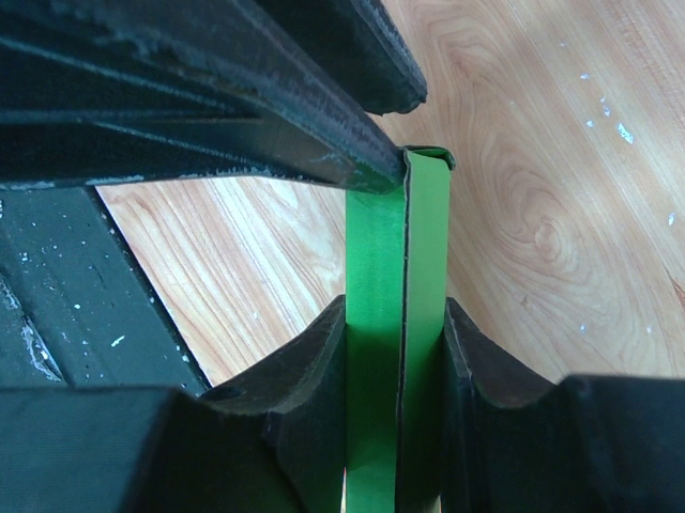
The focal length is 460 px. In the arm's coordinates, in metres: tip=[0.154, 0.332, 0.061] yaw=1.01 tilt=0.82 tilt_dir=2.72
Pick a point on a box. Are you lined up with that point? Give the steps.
Box: at (397, 278)
Going straight down, the gripper lands at: (396, 288)
Offset right in the image ~ 0.015 m
Offset up in the image ~ 0.016 m
Image right, in the arm's axes = (cos(yaw), sin(yaw)) = (cos(1.01), sin(1.01)) = (0.532, 0.847)
Image up, in the arm's axes = (-sin(yaw), cos(yaw)) = (-0.847, 0.532)
Move = offset right * image right + offset up * image up = 0.015 * (0.532, 0.847) + 0.016 * (-0.847, 0.532) = (-0.006, 0.021) m
Goal = tip + move = (0.154, 0.332) + (-0.006, 0.021) = (0.148, 0.353) m
Distance to move = sqrt((-0.006)**2 + 0.021**2) = 0.022 m
Lined up (within 0.02 m)? 0.022 >= 0.02, so no
